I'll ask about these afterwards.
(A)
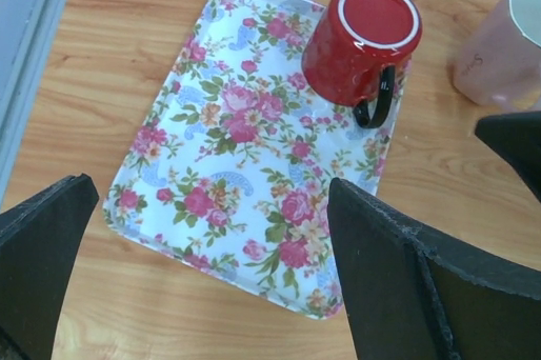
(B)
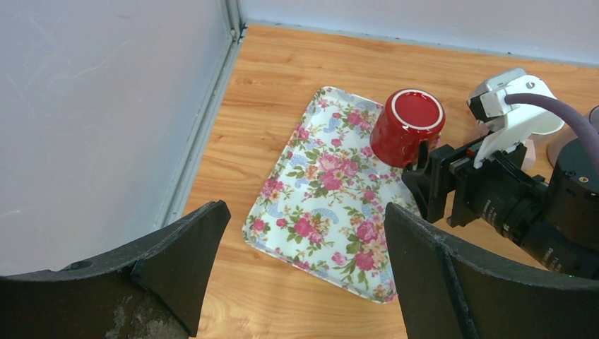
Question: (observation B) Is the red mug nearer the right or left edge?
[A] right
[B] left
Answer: A

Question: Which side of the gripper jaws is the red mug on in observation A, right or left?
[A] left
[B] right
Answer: B

